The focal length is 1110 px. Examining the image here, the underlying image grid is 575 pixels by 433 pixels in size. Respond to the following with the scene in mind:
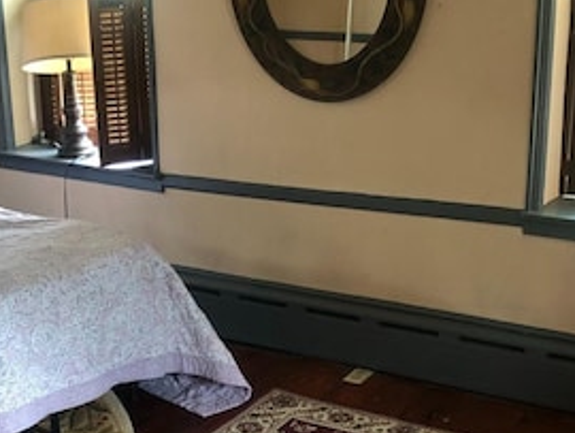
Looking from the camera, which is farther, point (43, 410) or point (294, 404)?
point (294, 404)

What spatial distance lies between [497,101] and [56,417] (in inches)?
75.0

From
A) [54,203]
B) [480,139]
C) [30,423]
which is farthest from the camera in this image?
[54,203]

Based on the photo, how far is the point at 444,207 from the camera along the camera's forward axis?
4.13 meters

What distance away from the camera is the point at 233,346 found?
15.5 ft

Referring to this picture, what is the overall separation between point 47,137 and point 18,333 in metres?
2.10

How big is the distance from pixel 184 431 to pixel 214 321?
3.12ft

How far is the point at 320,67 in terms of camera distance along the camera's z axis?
426 cm

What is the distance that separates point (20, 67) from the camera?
516cm

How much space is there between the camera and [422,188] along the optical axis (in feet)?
13.7

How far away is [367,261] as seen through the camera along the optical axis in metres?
4.34

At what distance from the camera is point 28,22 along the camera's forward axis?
188 inches

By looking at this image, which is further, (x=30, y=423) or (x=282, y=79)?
(x=282, y=79)

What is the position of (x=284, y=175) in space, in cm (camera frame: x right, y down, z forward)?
(-1, -16, 446)

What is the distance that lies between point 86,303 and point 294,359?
3.90ft

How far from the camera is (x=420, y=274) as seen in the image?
4.24 m

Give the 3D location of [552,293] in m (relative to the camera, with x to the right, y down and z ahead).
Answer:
(0.95, 0.28, 3.99)

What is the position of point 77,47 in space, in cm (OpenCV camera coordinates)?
(-90, -72, 478)

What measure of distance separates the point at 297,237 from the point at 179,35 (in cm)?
96

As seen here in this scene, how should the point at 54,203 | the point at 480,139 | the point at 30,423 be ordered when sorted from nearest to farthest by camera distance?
1. the point at 30,423
2. the point at 480,139
3. the point at 54,203

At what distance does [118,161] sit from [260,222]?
29.2 inches

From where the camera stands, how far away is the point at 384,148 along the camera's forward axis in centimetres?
421
